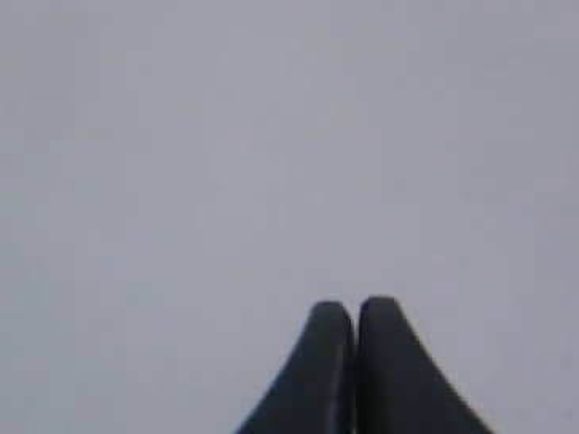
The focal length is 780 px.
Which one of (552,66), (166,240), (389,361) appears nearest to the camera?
(389,361)

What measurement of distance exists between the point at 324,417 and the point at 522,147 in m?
0.581

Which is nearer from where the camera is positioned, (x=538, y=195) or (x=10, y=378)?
(x=538, y=195)

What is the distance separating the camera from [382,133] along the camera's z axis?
63.5cm

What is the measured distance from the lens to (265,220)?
65.4 centimetres

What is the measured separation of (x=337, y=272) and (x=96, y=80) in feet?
0.836

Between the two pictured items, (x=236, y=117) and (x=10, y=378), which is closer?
(x=236, y=117)

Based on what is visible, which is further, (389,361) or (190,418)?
(190,418)

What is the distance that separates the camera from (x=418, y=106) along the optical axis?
24.76 inches

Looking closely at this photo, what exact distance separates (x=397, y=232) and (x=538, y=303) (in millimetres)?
135

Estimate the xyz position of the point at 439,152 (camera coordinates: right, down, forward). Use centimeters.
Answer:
(12.3, -5.3, 63.6)

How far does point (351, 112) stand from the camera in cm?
63.4

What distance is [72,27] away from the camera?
0.654m

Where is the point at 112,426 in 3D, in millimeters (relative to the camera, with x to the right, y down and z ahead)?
(-147, 174, 698)

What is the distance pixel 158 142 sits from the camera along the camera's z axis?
2.150ft

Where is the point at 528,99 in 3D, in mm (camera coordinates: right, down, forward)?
(194, -95, 621)

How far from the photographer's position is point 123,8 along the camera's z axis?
644 millimetres

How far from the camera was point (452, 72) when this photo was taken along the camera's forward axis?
2.038ft

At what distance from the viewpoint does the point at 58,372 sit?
0.702m

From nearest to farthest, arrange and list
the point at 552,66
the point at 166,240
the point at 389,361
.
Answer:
1. the point at 389,361
2. the point at 552,66
3. the point at 166,240

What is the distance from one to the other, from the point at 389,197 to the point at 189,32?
0.213 metres

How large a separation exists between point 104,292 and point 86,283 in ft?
0.056

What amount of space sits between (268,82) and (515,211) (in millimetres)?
231
